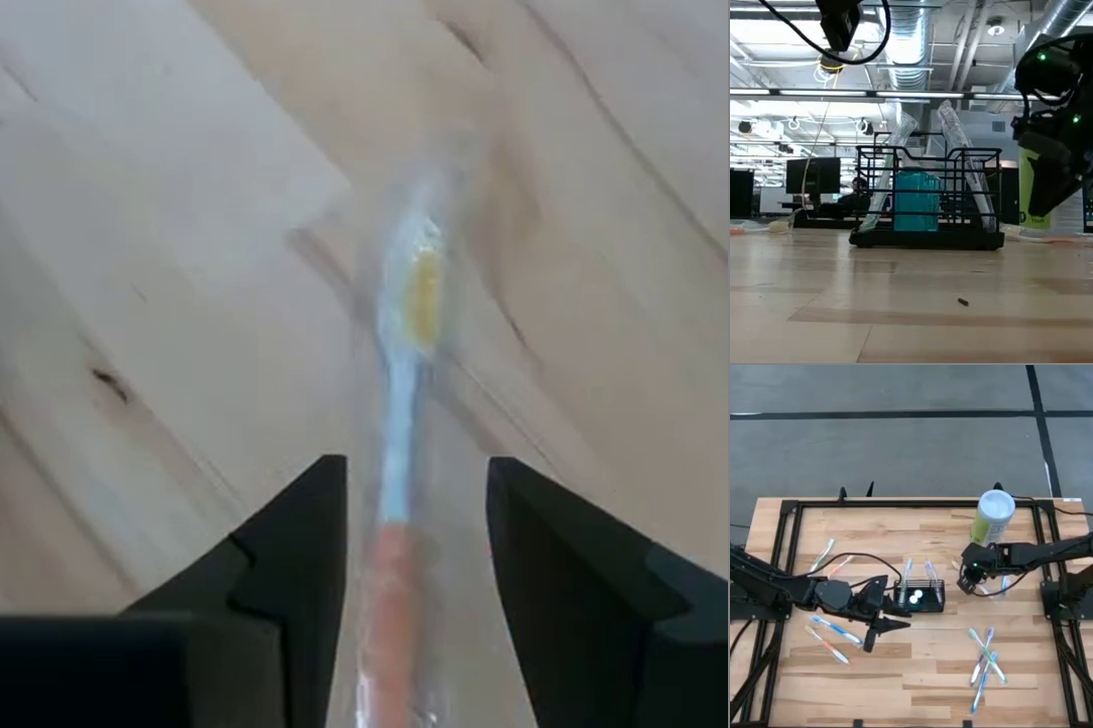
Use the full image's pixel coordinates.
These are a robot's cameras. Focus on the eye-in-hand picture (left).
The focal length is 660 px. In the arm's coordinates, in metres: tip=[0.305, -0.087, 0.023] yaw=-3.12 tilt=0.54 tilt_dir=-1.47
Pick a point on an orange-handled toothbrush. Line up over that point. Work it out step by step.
Orange-handled toothbrush: at (396, 441)
Spot straight below the gripper: (411, 481)
Offset right in the picture ≈ -0.003 m
Offset up in the picture ≈ 0.009 m
Picture right, in the arm's axes = (cos(yaw), sin(yaw)) = (cos(-3.12), sin(-3.12)) = (-1.000, -0.022)
Picture up, in the arm's axes = (-sin(yaw), cos(yaw)) = (0.022, -1.000)
Move = offset right × picture right + offset up × picture up = -0.003 × (-1.000, -0.022) + 0.009 × (0.022, -1.000) = (0.003, -0.009) m
Target = tip + move = (0.305, -0.087) + (0.003, -0.009) = (0.308, -0.096) m
Length of the move = √(0.003² + (-0.009)²) = 0.009 m
Lined up before moving (within 0.02 m)? 0.009 < 0.02, so yes
